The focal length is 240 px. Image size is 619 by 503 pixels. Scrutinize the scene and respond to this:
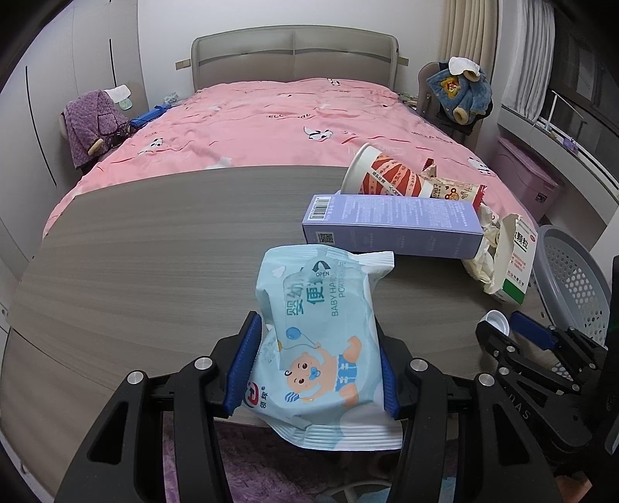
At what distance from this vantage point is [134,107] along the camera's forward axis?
120.8cm

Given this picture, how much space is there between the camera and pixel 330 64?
5.038 ft

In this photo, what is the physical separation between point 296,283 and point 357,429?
0.224 feet

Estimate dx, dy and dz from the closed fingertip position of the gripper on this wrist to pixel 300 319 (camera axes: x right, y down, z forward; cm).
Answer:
(-0.4, -1.1, -3.1)

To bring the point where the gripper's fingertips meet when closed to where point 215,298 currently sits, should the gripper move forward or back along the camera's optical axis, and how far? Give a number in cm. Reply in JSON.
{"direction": "forward", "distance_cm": 5.0}

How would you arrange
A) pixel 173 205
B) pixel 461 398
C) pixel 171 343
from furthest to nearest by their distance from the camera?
pixel 173 205
pixel 171 343
pixel 461 398

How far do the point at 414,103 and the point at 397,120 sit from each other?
1.02m

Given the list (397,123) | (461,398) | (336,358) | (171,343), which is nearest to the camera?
(461,398)

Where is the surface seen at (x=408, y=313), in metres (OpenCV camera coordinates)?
(0.078, 0.039, 0.176)

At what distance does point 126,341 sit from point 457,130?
1.84 m

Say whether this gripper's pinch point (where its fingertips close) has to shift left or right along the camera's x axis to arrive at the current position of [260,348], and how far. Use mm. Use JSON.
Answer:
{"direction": "left", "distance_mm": 22}

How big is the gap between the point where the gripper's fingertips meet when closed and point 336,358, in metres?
0.04

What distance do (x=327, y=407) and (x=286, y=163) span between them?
44.9 centimetres

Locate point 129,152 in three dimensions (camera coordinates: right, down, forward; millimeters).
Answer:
(-660, -406, 605)

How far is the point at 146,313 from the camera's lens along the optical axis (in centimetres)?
16.7

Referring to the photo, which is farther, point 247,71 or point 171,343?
point 247,71

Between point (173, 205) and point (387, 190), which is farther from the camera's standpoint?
point (173, 205)

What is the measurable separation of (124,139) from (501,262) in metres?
1.80

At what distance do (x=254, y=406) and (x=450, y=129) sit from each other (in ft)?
6.45

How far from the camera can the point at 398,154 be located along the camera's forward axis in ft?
1.56

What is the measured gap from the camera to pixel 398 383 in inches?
2.74

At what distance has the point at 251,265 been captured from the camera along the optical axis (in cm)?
20.4

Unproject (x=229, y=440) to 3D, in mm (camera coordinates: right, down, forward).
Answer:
(-113, 246, 253)

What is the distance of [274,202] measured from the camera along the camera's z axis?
261mm

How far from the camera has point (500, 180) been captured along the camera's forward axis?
0.57m

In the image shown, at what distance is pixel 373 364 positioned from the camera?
0.08 meters

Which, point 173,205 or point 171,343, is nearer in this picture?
point 171,343
